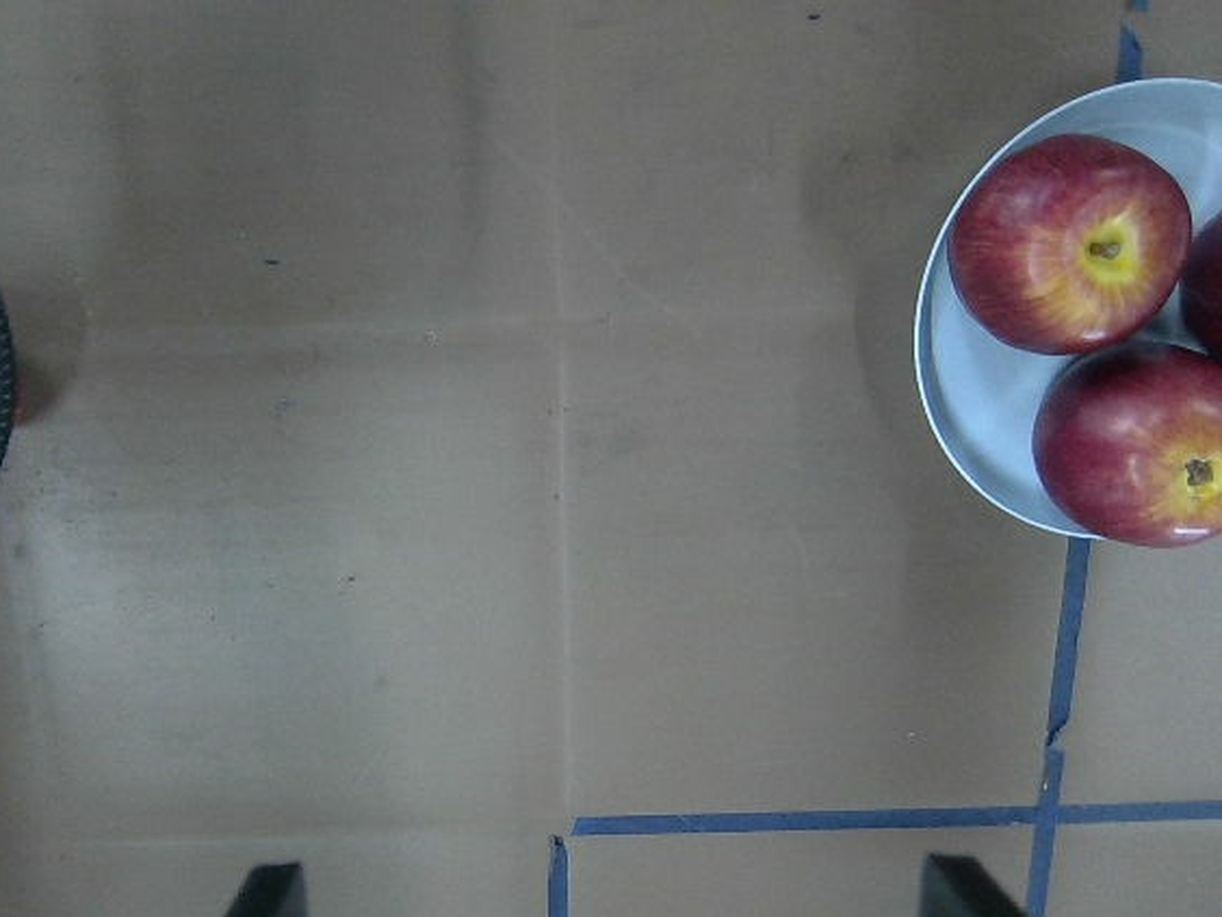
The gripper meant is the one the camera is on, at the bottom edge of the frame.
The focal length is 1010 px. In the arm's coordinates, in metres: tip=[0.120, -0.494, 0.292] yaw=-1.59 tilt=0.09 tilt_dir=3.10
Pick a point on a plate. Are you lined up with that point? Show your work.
Plate: pixel (984, 389)
Going straight down, the gripper lands at: (565, 528)
Gap right in the picture: about 0.180 m
Gap up in the picture: about 0.057 m
Picture right, in the arm's axes = (cos(yaw), sin(yaw)) = (cos(-1.59), sin(-1.59)) = (-0.019, -1.000)
Picture up, in the arm's axes = (-sin(yaw), cos(yaw)) = (1.000, -0.019)
Move = gap right * picture right + gap up * picture up = 0.180 * (-0.019, -1.000) + 0.057 * (1.000, -0.019) = (0.054, -0.181) m
Goal = tip + move = (0.120, -0.494) + (0.054, -0.181) = (0.174, -0.675) m
Distance to move = sqrt(0.054^2 + (-0.181)^2) = 0.189 m
Lined up (within 0.02 m)? 0.189 >= 0.02, so no
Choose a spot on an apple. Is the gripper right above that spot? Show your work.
Apple: pixel (1075, 228)
Going straight down, the gripper lands at: (565, 528)
Gap right in the picture: about 0.179 m
Gap up in the picture: about 0.117 m
Picture right, in the arm's axes = (cos(yaw), sin(yaw)) = (cos(-1.59), sin(-1.59)) = (-0.019, -1.000)
Picture up, in the arm's axes = (-sin(yaw), cos(yaw)) = (1.000, -0.019)
Move = gap right * picture right + gap up * picture up = 0.179 * (-0.019, -1.000) + 0.117 * (1.000, -0.019) = (0.114, -0.181) m
Goal = tip + move = (0.120, -0.494) + (0.114, -0.181) = (0.234, -0.675) m
Distance to move = sqrt(0.114^2 + (-0.181)^2) = 0.214 m
Lined up (within 0.02 m)? 0.214 >= 0.02, so no
